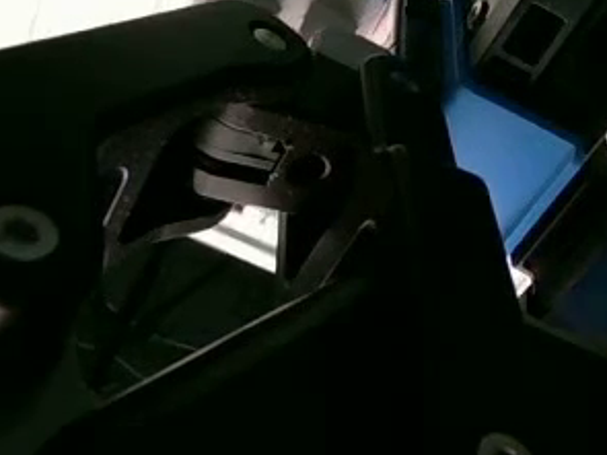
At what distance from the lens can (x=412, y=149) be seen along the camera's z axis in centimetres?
10.2

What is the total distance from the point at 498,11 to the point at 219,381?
8.5 cm

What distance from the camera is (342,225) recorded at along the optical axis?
10.4 cm

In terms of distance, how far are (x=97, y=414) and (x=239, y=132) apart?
0.047 metres

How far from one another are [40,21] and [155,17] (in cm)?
44.6

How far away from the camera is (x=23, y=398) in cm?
7.3

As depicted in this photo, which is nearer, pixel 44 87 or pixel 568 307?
pixel 44 87

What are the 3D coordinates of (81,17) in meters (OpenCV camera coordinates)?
(-0.135, -0.129, 0.507)

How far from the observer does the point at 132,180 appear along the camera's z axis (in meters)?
0.097

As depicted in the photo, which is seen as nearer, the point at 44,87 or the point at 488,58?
the point at 44,87

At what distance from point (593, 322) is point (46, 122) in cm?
7.5

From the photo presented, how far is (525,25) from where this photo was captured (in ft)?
0.411

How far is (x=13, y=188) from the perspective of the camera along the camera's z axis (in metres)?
0.076

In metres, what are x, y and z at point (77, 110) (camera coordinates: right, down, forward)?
(-0.023, -0.012, 0.086)

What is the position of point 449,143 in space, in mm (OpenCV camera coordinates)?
(20, -11, 107)

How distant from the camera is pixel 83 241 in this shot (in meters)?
0.074

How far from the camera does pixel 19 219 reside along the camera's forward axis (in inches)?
2.92

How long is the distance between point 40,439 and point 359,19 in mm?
426

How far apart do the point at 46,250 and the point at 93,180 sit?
0.41 inches

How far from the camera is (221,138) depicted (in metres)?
0.108
